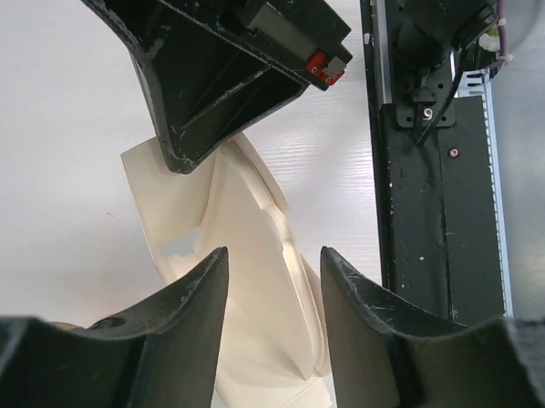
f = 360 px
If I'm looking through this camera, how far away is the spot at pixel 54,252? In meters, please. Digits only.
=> 0.42
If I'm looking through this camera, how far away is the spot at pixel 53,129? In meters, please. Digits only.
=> 0.44
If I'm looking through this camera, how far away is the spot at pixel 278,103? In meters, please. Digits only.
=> 0.15
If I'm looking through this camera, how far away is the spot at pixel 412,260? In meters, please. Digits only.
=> 0.40
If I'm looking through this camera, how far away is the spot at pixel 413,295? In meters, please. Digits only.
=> 0.39
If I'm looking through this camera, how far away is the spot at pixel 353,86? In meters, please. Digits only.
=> 0.43
